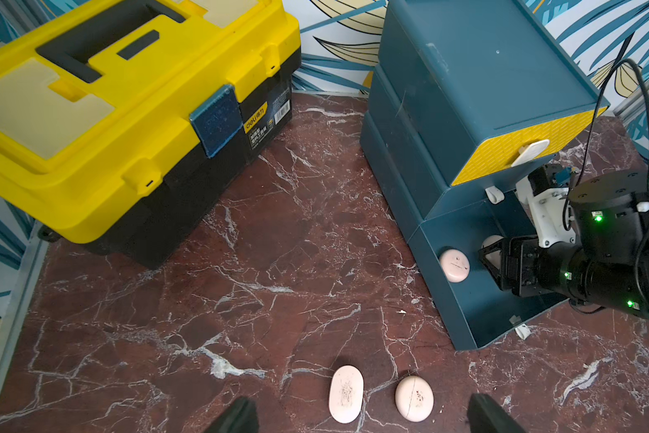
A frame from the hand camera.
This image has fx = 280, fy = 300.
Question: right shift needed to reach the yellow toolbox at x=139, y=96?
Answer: No.

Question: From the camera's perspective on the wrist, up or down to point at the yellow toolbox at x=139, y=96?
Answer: Up.

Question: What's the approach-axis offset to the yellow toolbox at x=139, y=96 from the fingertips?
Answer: 23.2 cm.

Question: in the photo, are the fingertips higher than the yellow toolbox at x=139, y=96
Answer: No.

